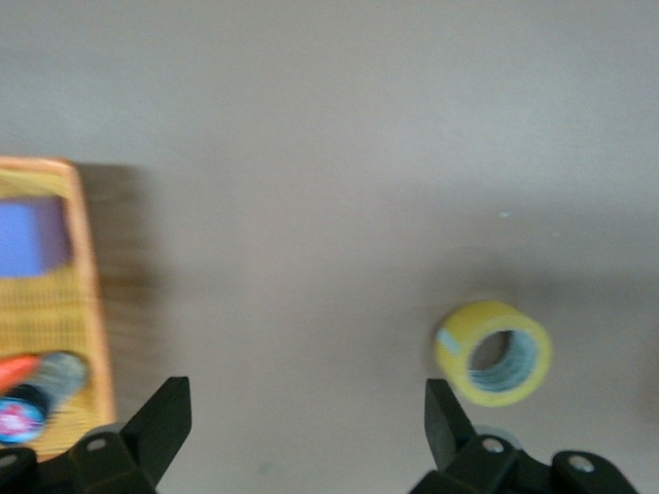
[request] How far forward, along the gripper's axis, is the tape at (x=516, y=376) from the tips of the jaws?
[reply] 10.5 inches
[request] how far left or right do the fingers have to go to be in line with the tape at (x=516, y=376)
[reply] Right 8.4 inches
